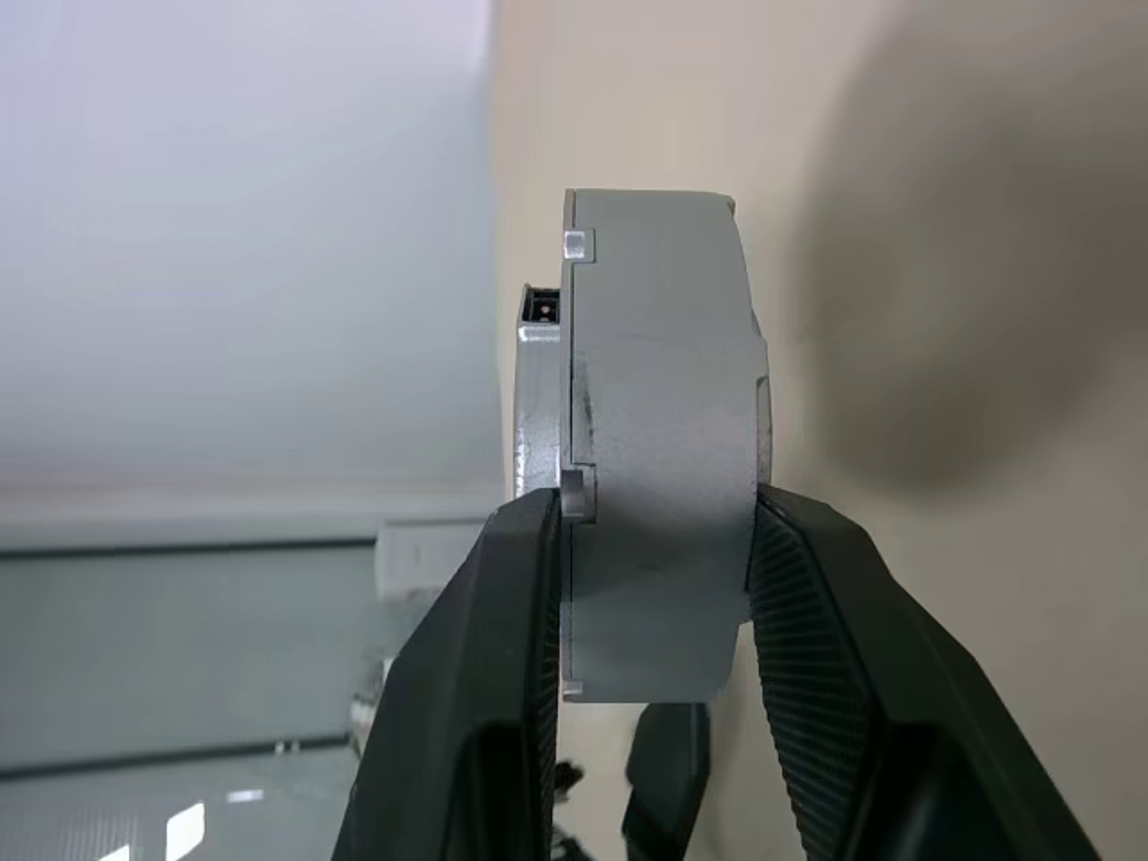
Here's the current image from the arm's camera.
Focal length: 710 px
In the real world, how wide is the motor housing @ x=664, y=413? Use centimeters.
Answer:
3.6 cm.
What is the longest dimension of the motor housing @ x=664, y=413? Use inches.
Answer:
3.2 in.
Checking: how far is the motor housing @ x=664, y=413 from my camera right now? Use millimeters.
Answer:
90 mm.
